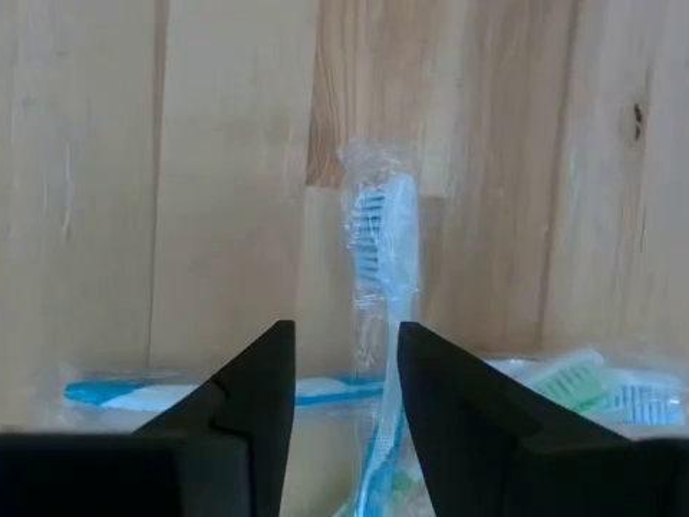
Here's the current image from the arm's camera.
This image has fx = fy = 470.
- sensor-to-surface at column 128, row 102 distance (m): 0.130
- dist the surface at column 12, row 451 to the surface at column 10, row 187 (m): 0.124
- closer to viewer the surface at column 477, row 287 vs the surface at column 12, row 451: surface at column 12, row 451
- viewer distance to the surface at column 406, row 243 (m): 0.143
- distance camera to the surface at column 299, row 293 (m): 0.142
